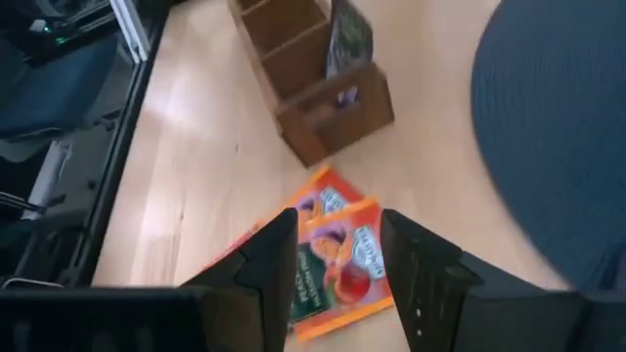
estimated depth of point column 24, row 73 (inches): 53
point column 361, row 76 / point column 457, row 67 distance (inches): 4
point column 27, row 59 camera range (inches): 21
